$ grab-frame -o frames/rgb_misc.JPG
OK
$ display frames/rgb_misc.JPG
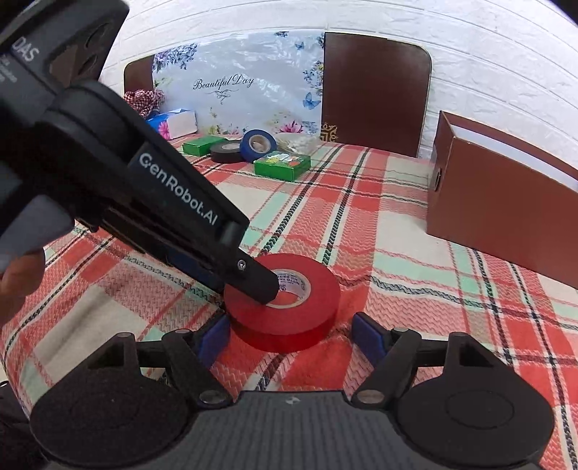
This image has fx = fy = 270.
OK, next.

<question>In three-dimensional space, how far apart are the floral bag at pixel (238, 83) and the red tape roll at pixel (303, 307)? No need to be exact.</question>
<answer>~23 in</answer>
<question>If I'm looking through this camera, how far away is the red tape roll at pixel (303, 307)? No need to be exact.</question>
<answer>~5 in</answer>
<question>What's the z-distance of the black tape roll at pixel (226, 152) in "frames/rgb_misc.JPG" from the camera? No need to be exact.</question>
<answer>~16 in</answer>
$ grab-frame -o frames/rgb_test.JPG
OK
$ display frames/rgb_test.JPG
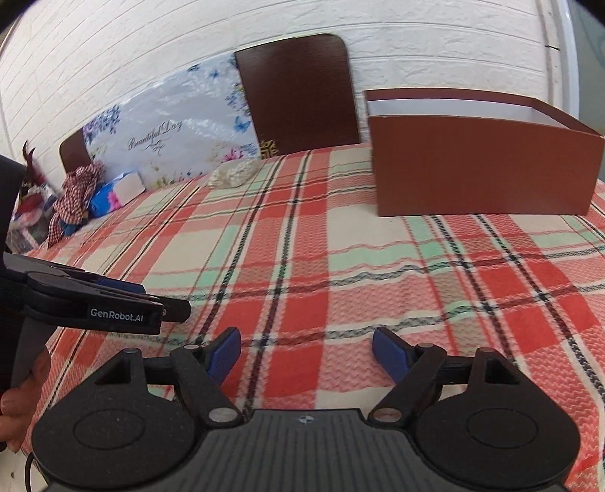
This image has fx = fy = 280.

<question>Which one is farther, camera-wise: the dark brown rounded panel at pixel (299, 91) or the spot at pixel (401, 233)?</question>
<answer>the dark brown rounded panel at pixel (299, 91)</answer>
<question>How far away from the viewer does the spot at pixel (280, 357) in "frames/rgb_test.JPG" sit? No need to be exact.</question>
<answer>~7 in</answer>
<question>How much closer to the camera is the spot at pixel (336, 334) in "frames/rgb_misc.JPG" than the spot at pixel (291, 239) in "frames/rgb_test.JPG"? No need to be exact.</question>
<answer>5 in</answer>
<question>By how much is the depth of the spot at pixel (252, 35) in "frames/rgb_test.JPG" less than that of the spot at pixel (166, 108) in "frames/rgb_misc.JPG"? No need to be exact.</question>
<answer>7 in</answer>
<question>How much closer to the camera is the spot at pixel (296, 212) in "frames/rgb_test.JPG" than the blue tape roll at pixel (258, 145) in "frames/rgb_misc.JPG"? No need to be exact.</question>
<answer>4 in</answer>
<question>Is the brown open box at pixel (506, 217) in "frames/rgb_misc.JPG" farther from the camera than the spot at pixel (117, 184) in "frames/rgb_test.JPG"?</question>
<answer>no</answer>
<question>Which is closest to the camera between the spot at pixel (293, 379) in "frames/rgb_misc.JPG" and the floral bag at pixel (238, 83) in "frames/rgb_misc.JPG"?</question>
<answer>the spot at pixel (293, 379) in "frames/rgb_misc.JPG"</answer>
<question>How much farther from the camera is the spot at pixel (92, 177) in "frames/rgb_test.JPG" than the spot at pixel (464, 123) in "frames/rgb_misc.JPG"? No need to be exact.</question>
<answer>10 in</answer>
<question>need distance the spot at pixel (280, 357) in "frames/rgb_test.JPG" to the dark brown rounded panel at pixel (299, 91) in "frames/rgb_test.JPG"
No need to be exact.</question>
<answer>~19 in</answer>
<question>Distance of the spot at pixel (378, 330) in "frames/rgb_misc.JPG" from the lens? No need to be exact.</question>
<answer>~4 in</answer>
